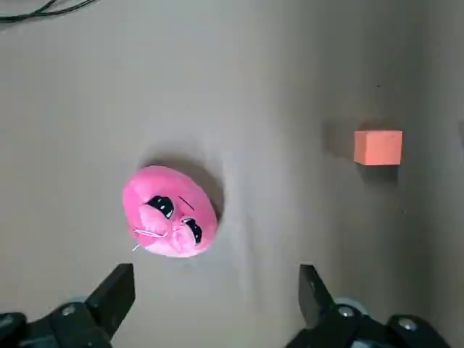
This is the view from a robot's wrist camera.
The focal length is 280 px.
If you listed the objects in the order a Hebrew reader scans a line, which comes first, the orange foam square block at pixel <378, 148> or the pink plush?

the orange foam square block

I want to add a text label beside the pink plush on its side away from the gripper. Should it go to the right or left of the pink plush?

left

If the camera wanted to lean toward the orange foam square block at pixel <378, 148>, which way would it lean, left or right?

right

